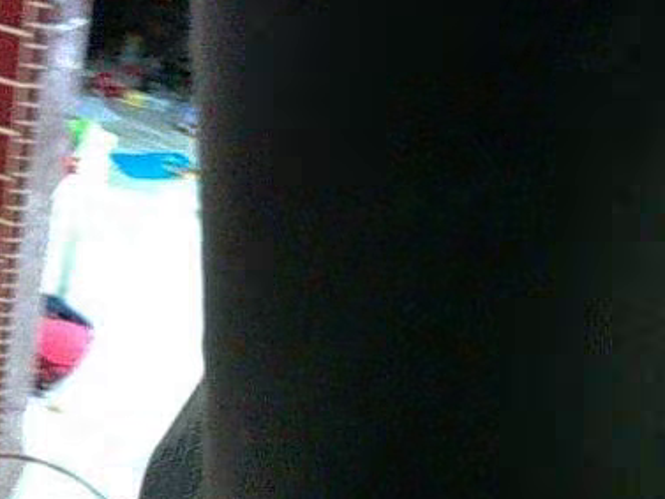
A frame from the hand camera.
Input: Depth reading at the spot at (353, 425)?
Output: About 2.6 inches.
Input: how far away is the spot at (586, 253) from the camera in this shot
Output: Estimated at 2.4 inches.
Input: whether the spot at (313, 305) is farther from the viewer than the spot at (0, 238)
Yes or no?
Output: no
Input: Quick one: depth of the spot at (637, 300)?
Output: Depth: 2.4 inches.
Input: need distance the spot at (475, 281) to the spot at (0, 238)
Output: About 29.7 inches, straight-line.
Input: Camera-to-spot at (662, 395) range?
Output: Around 2.6 inches.
Input: Let me know the depth of the spot at (475, 281).
Output: Its depth is about 2.4 inches.
Input: Can you measure the spot at (637, 300) to the spot at (353, 425)?
Output: Around 1.0 inches, point to point.
